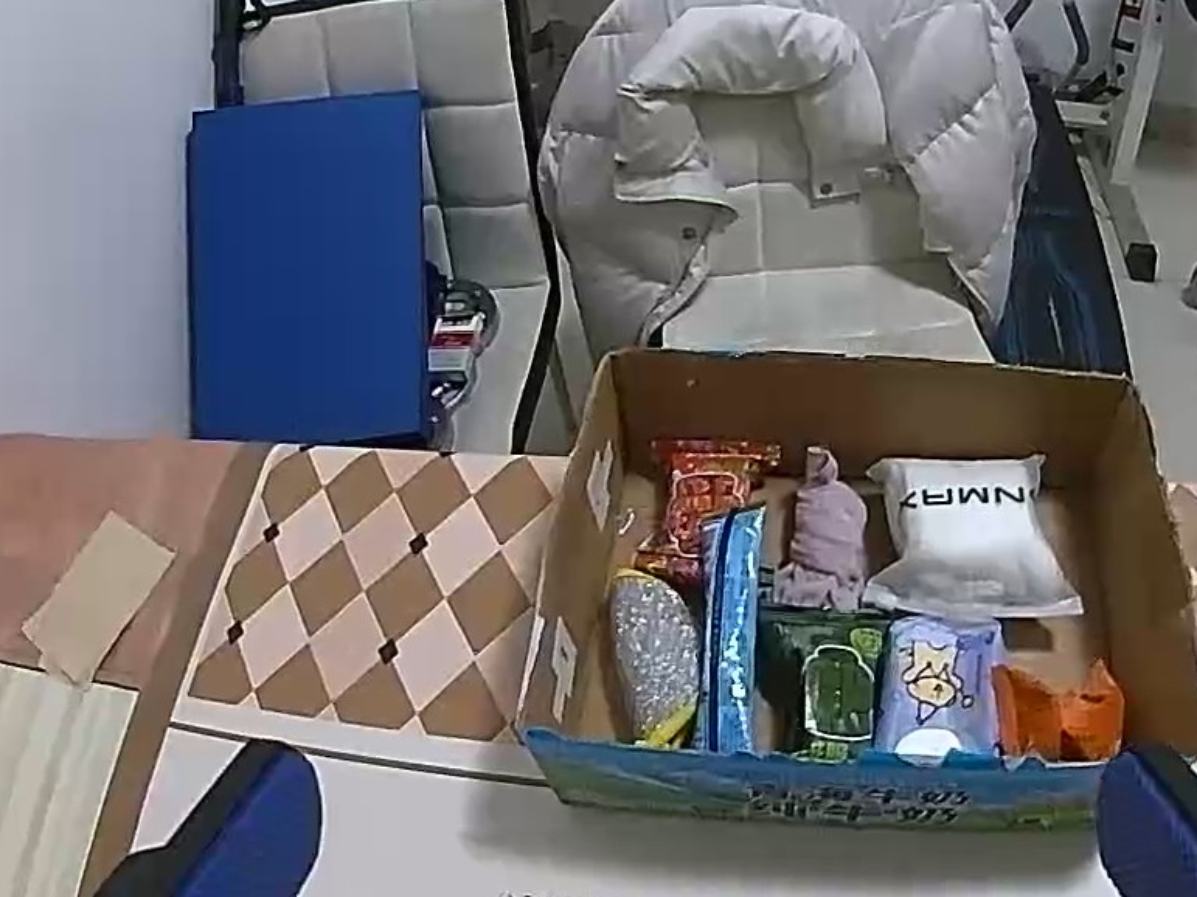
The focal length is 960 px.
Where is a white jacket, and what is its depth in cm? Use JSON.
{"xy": [891, 55], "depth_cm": 94.0}
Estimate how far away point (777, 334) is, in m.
1.077
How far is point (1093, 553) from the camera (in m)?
0.542
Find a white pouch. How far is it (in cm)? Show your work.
Position in the image: (960, 516)
Opposite edges: (971, 462), (973, 620)
Size in the image = sqrt((973 - 971)^2 + (620 - 462)^2) = 158 px
Real size ≈ 8.9 cm
Depth = focal length * real size / size in the image = 960 * 8.9 / 158 = 54.1 cm
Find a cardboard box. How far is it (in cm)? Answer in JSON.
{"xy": [1106, 516], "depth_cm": 53.2}
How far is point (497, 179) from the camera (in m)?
1.051
